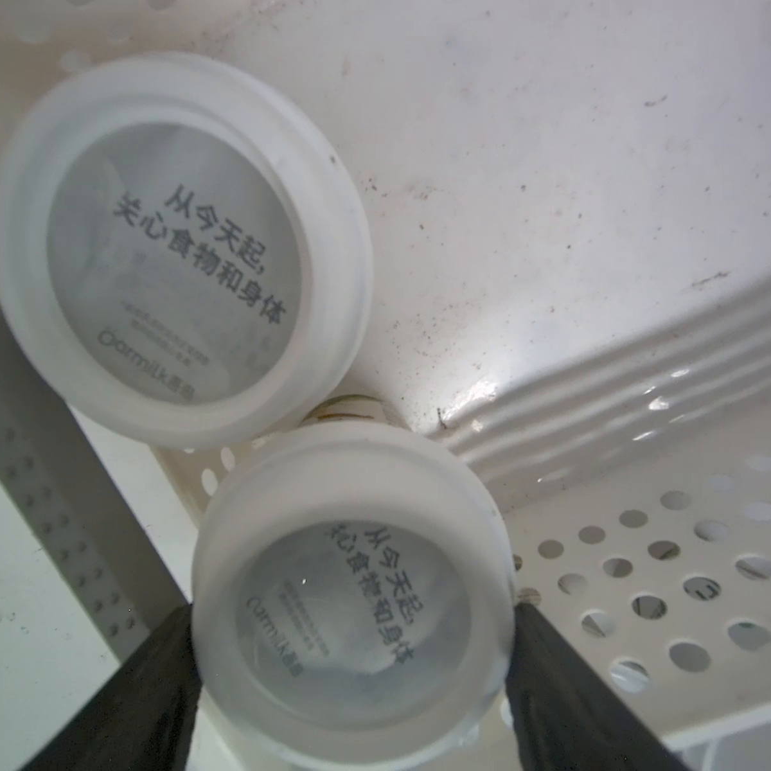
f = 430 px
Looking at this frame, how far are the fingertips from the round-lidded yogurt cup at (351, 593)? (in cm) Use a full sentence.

The round-lidded yogurt cup at (351, 593) lies roughly 1.4 cm from the fingertips.

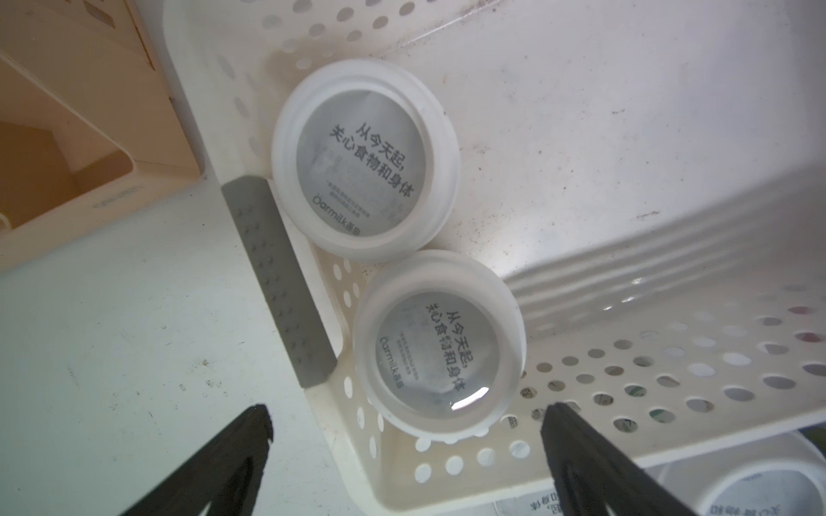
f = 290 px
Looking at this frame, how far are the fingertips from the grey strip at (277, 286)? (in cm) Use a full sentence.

The grey strip at (277, 286) lies roughly 6.4 cm from the fingertips.

